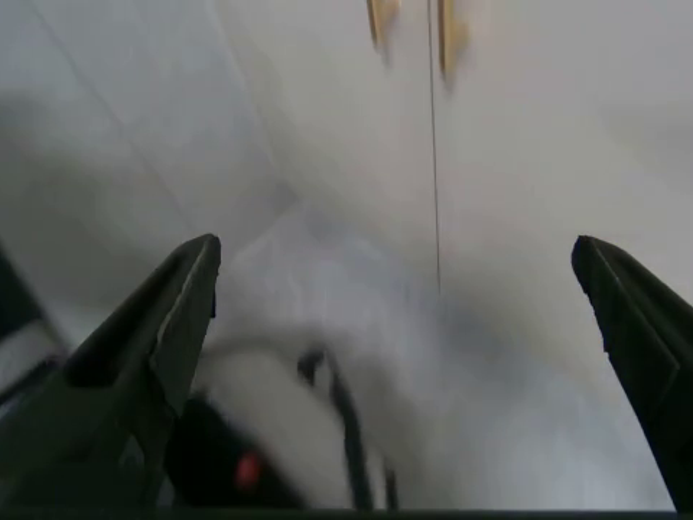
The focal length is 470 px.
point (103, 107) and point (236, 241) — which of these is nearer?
point (103, 107)

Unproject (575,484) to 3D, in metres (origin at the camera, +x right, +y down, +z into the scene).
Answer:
(0.328, 0.322, 0.656)

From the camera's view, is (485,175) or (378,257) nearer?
(485,175)

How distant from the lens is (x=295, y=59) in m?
0.572

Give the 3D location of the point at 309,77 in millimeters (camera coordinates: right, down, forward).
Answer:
(-44, -224, 578)

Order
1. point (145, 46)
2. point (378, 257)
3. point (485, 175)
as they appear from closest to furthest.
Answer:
point (485, 175), point (145, 46), point (378, 257)

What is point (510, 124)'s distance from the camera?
380 millimetres

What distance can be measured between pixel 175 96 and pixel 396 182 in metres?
0.380

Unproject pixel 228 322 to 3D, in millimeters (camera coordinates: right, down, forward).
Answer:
(-238, 129, 969)

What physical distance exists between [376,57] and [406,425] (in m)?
0.571

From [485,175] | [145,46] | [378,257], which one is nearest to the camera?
[485,175]

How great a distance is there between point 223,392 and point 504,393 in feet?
1.437

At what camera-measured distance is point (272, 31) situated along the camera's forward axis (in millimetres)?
565

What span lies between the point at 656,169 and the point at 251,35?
1.679 feet

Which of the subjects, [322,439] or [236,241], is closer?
[322,439]

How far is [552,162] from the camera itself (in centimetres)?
37.2

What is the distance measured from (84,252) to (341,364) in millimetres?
470

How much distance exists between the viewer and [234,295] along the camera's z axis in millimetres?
996

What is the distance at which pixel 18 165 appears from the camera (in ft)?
2.110

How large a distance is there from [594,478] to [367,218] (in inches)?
19.93

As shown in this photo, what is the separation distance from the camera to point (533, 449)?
695 mm

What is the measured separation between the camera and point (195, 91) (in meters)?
0.740

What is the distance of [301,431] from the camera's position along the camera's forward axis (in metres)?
0.581
